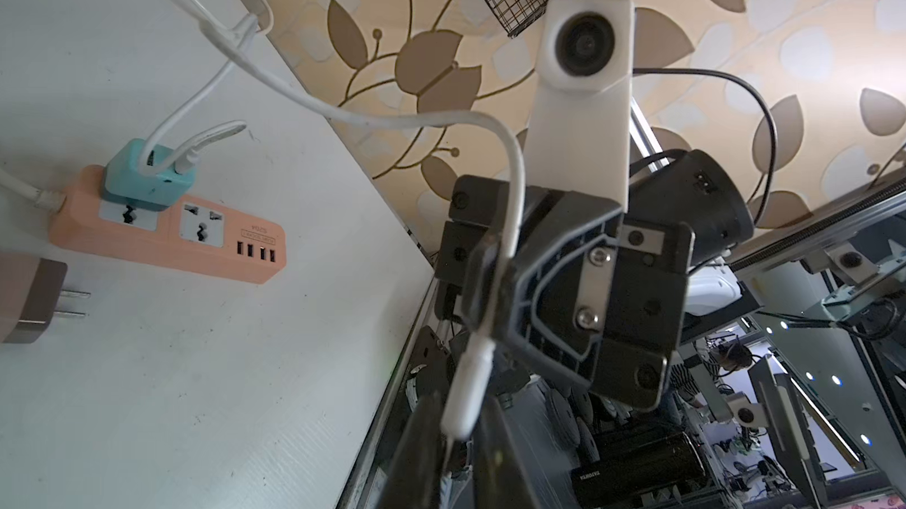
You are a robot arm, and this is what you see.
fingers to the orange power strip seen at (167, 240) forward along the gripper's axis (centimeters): 18
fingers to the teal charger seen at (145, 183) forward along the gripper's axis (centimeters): 17
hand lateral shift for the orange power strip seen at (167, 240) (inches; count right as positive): -9
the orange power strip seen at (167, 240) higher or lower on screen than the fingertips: higher
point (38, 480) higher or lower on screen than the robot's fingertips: lower
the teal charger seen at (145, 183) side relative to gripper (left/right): left
